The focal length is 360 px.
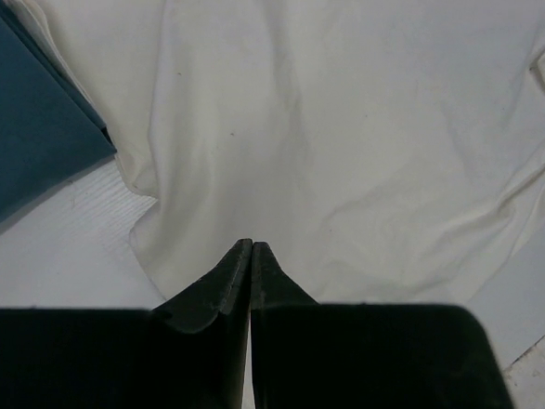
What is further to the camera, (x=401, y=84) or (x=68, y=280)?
(x=401, y=84)

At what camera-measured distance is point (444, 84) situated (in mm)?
328

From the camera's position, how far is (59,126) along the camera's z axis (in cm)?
23.2

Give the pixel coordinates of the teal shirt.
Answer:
(19, 144)

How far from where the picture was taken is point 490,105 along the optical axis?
0.339 m

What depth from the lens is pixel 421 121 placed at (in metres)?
0.328

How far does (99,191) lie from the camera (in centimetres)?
28.3

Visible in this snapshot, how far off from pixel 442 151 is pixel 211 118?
210 millimetres

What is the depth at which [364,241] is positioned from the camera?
0.328m

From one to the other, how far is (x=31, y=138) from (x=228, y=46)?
0.522ft

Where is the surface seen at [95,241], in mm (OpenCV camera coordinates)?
(-142, 29, 285)

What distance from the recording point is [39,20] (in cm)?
25.3

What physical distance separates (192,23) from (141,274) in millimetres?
204

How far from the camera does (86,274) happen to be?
0.286m

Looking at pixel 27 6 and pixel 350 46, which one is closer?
pixel 27 6

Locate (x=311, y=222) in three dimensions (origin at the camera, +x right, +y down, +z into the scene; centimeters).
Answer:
(3.4, 1.6, 31.7)

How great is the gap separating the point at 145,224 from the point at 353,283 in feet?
0.619

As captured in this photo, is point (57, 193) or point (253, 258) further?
point (57, 193)

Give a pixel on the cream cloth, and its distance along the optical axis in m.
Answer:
(343,116), 0.314 m
